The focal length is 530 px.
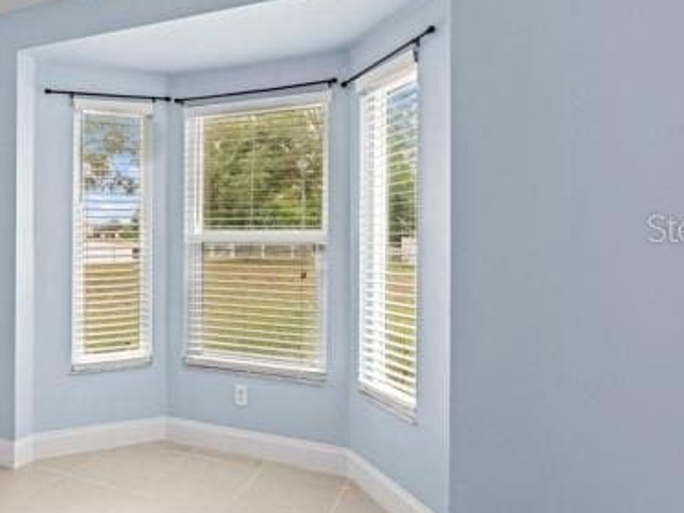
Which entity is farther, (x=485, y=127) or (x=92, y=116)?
(x=92, y=116)

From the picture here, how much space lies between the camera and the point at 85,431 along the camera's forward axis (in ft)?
9.76

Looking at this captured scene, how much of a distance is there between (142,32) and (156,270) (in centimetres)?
140

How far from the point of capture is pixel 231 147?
3.05m

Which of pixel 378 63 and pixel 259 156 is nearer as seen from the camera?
pixel 378 63

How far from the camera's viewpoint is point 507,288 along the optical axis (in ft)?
6.57

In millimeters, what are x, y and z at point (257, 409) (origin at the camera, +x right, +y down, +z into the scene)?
(-498, 875, 3038)

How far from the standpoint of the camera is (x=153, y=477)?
8.92 ft

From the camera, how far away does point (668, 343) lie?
188cm

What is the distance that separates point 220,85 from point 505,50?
1707mm

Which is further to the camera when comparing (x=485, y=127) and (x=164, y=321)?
(x=164, y=321)

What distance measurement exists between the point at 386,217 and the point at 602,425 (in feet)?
4.08

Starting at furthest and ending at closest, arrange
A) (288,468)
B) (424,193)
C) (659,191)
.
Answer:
(288,468), (424,193), (659,191)

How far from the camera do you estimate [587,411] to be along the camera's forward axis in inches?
76.6

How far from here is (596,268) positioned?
1.92 m

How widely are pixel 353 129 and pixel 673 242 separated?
4.96 feet

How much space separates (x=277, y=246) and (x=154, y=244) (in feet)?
2.60

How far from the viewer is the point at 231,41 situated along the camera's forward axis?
2.61 metres

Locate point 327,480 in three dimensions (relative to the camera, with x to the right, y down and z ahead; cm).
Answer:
(-9, 116, 283)

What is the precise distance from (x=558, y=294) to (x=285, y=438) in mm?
1728

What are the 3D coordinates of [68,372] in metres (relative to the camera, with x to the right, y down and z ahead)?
(-1.61, 0.68, 2.94)

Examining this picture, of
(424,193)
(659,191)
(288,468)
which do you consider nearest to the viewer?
(659,191)

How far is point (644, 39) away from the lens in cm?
184
